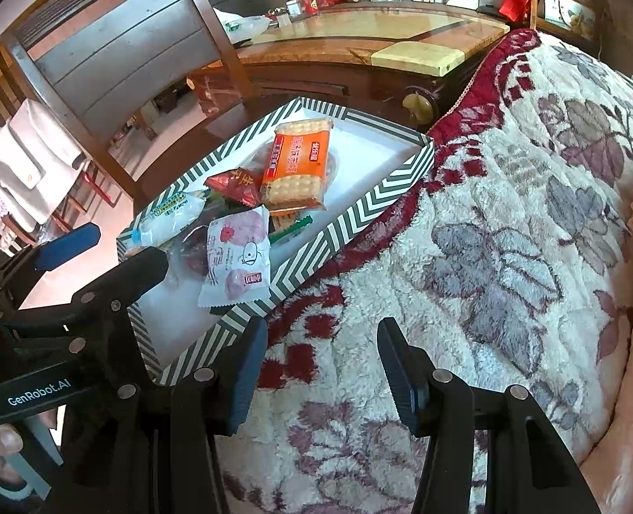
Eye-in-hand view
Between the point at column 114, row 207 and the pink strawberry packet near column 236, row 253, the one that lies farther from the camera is the point at column 114, row 207.
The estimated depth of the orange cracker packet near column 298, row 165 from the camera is 234 mm.
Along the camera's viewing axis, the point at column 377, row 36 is 543 mm out.
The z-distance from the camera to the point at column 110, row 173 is 373 mm.
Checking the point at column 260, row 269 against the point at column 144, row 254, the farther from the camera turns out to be the point at column 260, row 269.
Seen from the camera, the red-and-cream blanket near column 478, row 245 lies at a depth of 209 mm.
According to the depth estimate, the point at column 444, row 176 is 261 mm from the camera.
